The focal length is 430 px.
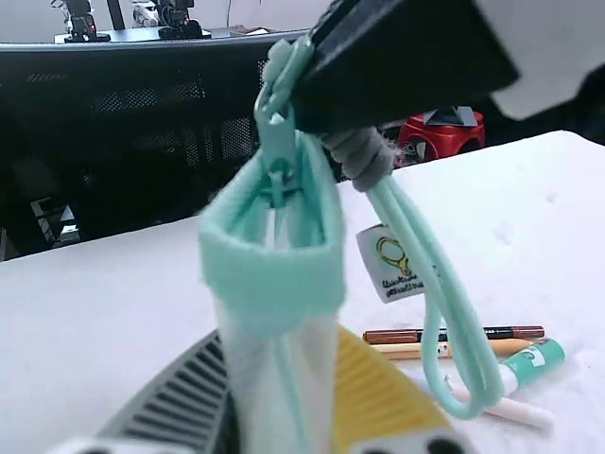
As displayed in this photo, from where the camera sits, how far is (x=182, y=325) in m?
0.383

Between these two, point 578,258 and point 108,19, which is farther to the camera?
point 108,19

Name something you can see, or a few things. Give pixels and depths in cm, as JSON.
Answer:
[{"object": "bench", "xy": [94, 311], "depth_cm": 40.7}, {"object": "pens", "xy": [510, 332], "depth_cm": 34.8}, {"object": "pouch", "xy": [273, 275], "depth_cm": 11.2}]

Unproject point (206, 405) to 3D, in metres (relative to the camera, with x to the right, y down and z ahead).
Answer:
(-0.027, 0.049, 0.119)

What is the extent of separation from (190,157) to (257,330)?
582mm

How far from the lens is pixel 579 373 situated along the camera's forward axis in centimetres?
31.5

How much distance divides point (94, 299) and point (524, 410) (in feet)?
1.253

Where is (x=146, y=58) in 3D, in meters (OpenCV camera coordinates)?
(-0.183, -0.196, 0.496)

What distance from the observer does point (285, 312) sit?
115 millimetres

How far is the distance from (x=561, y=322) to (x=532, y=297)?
33mm

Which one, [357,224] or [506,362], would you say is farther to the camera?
[357,224]

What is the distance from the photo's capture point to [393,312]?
37.7 cm

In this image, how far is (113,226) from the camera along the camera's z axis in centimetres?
69.2

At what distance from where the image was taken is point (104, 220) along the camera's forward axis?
2.243 ft

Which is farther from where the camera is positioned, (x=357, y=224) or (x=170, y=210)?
(x=170, y=210)

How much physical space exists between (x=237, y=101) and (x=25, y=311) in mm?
380

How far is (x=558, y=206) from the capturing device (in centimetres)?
50.9

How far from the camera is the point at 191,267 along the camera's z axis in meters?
0.456
